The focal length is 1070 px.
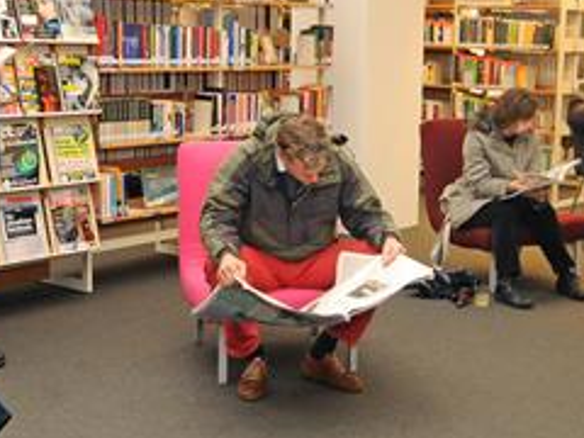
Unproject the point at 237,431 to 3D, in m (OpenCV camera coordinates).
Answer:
(-0.17, 0.71, 3.60)

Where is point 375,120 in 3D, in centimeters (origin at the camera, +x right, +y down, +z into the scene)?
(56, -65, 703)

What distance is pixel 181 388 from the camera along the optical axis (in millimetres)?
4039

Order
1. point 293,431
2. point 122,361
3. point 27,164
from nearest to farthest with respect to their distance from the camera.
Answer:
point 293,431 < point 122,361 < point 27,164

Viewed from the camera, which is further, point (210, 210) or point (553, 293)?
point (553, 293)

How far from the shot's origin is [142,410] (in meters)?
3.81

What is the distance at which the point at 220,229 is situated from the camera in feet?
12.8

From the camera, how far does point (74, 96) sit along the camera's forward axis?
5345 millimetres

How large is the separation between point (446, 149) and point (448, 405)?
2.01 meters

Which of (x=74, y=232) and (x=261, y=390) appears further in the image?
(x=74, y=232)

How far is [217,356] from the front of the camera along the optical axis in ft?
14.0

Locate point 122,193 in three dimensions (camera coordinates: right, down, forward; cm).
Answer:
(-88, -14, 585)

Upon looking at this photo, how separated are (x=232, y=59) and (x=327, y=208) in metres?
2.52

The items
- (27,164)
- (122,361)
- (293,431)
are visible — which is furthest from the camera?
(27,164)

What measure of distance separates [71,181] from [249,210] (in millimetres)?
1564

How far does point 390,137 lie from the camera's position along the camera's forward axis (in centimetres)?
720

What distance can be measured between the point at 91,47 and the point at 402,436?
9.44 feet

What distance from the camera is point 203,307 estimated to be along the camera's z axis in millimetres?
3540

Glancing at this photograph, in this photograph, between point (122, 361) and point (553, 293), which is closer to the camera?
point (122, 361)

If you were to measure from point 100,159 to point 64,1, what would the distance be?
0.96 m

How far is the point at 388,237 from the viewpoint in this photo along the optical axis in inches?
158

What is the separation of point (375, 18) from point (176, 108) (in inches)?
62.0

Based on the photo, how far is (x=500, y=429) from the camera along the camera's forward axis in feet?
11.9
